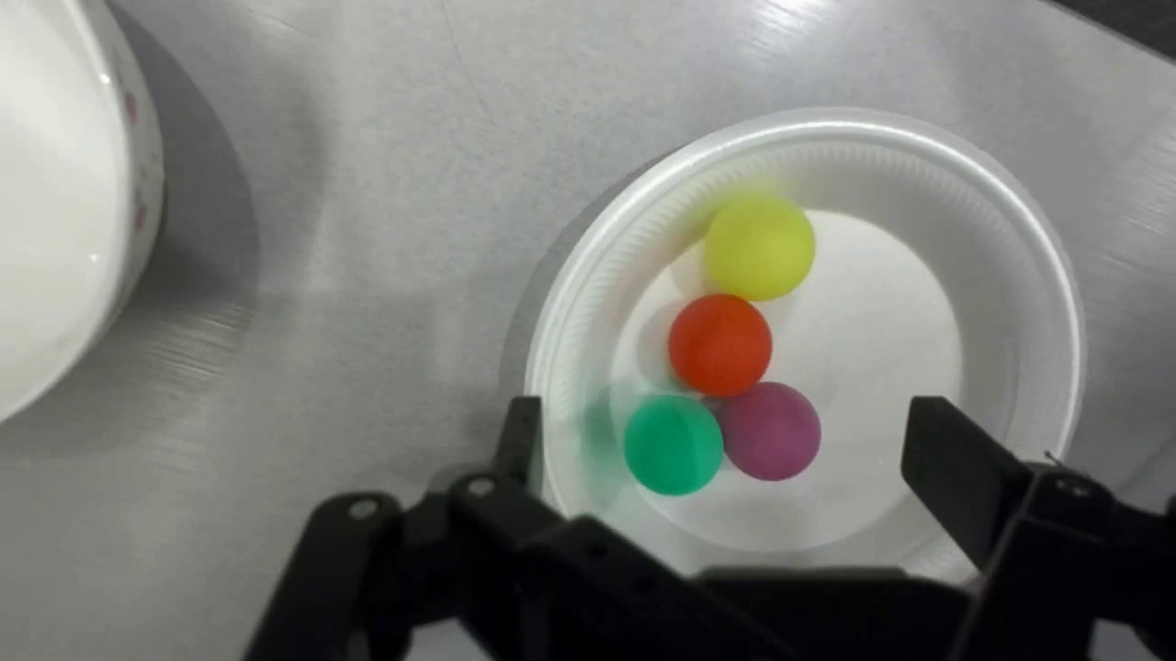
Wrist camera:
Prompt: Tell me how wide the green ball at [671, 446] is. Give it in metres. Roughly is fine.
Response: approximately 0.04 metres

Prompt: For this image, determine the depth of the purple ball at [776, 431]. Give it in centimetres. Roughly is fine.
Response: approximately 26 centimetres

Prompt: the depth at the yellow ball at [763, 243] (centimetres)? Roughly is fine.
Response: approximately 24 centimetres

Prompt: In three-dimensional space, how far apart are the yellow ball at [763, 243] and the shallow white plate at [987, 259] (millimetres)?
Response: approximately 97 millimetres

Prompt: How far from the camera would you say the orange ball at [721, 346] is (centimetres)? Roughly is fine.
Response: approximately 25 centimetres

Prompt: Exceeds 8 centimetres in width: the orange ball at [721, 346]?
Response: no

